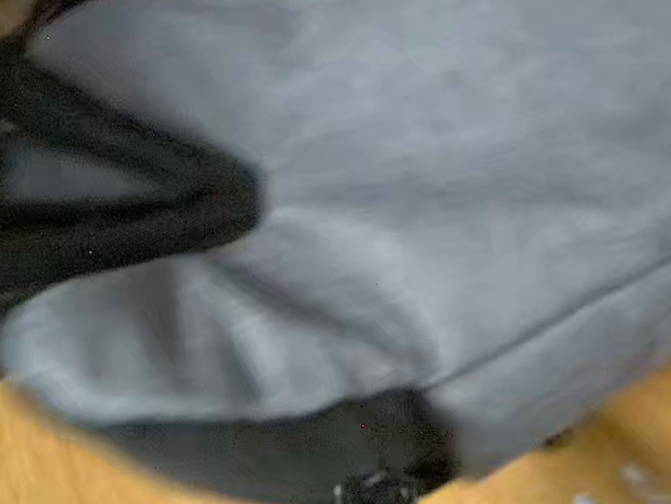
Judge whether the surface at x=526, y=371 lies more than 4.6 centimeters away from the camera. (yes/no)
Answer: Yes
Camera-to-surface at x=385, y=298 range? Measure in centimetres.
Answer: 9.5 centimeters
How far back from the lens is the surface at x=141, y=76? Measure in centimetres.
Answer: 12.4 centimeters
